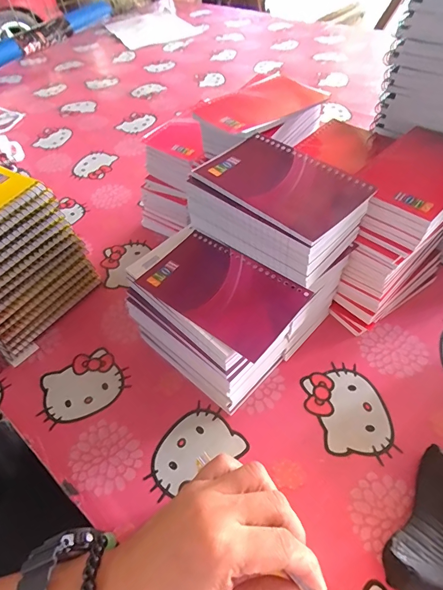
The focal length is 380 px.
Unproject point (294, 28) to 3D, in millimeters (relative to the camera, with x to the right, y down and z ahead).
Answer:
(211, -767, 1080)

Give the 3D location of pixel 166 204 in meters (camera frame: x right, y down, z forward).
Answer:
(-0.077, -0.125, 0.518)

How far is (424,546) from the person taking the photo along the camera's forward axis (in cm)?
27.2

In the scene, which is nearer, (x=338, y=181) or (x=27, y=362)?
(x=338, y=181)

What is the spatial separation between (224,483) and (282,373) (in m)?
0.17

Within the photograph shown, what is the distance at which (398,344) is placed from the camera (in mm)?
394

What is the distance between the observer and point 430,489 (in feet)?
0.96

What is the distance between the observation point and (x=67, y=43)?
115.5 centimetres

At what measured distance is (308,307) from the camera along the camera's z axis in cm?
34.0

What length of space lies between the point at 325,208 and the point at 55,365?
322mm

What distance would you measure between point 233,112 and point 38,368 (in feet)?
1.13

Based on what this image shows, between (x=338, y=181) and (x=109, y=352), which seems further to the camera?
(x=109, y=352)

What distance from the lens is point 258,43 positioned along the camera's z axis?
101.7 centimetres

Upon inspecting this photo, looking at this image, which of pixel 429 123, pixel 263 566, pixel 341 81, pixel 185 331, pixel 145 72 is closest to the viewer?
pixel 263 566

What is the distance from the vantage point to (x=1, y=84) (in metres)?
0.95

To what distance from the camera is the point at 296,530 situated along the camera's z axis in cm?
22.0

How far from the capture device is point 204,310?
298mm

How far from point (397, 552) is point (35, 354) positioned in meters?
0.39

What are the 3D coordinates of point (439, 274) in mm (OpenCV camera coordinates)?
(261, -24, 450)

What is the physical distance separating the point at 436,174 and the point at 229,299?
0.872ft

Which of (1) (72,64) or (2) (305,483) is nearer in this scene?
(2) (305,483)

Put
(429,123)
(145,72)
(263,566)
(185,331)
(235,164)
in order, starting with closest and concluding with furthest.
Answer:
1. (263,566)
2. (185,331)
3. (235,164)
4. (429,123)
5. (145,72)

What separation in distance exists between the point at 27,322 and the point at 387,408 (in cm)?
38.2
